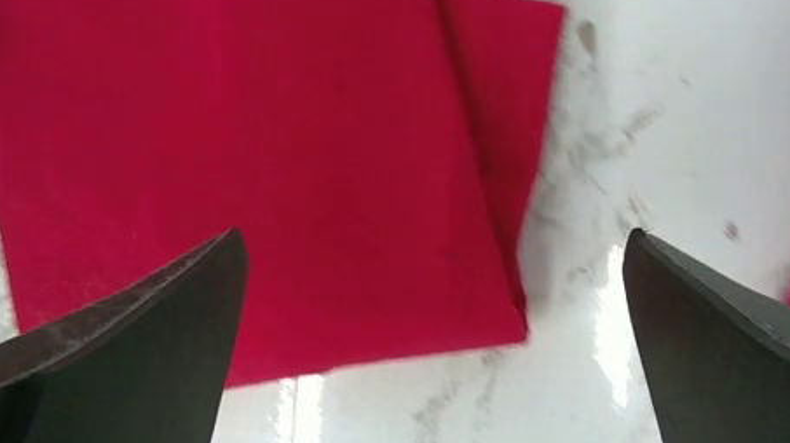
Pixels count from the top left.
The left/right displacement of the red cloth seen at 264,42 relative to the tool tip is 66 mm to the left.
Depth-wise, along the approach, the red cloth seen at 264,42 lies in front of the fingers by 123 mm.
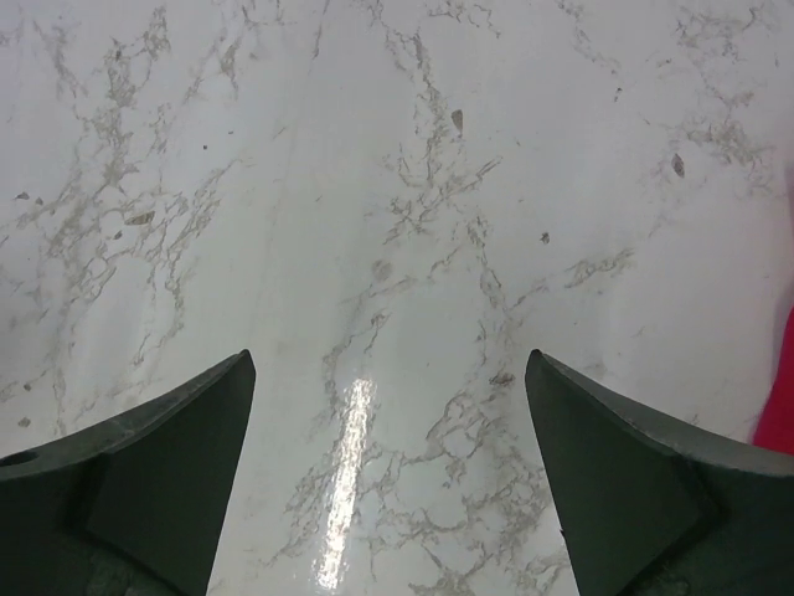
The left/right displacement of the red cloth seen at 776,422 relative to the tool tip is 181 mm to the right.
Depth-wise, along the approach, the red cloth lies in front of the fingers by 20 mm.
